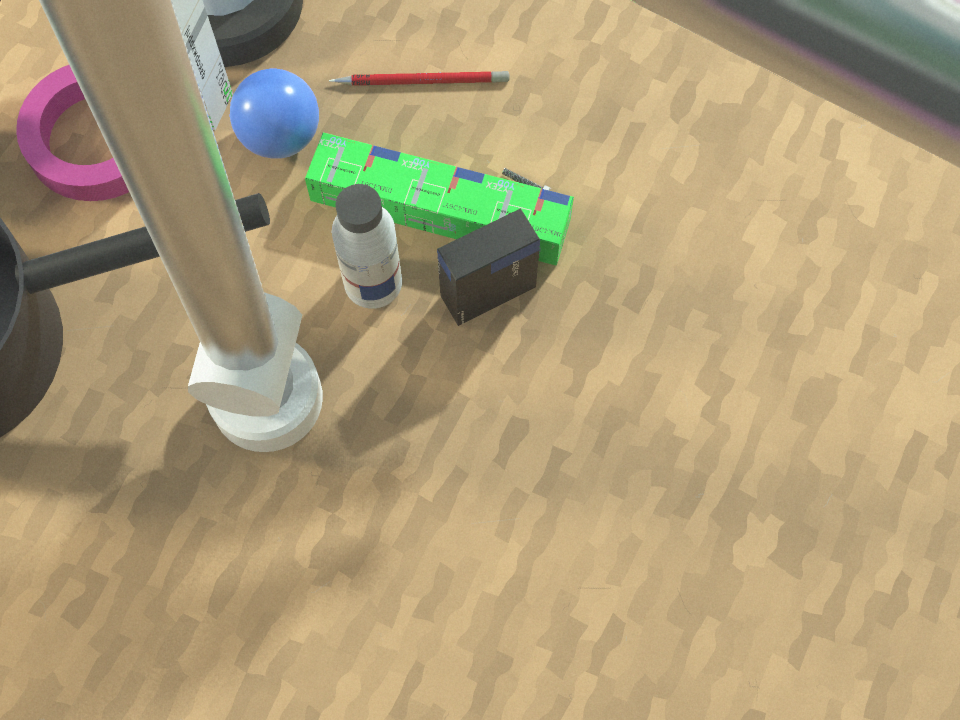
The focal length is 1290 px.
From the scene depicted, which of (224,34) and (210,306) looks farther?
(224,34)

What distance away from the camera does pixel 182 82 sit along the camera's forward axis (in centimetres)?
52.9

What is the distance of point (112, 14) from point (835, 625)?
62.6 cm

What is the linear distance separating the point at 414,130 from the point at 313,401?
0.806 feet

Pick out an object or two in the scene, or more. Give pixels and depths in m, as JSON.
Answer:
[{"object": "pen", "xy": [424, 78], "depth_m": 1.016}]

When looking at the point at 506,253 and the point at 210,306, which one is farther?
the point at 506,253

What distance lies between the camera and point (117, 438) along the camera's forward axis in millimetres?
918

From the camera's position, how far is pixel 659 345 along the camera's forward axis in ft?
3.093

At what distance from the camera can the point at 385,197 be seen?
3.105 feet

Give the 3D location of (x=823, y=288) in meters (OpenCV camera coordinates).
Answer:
(0.255, -0.053, 0.959)

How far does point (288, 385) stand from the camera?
87.9 centimetres

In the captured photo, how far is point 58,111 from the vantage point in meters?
1.009

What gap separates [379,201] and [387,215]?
0.093 ft

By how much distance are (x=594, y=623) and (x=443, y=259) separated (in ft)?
0.873

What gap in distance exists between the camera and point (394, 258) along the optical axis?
2.966ft

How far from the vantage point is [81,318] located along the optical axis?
37.45 inches

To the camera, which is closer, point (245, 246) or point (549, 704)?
point (245, 246)

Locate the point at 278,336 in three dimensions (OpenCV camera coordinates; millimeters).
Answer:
(-128, -15, 824)
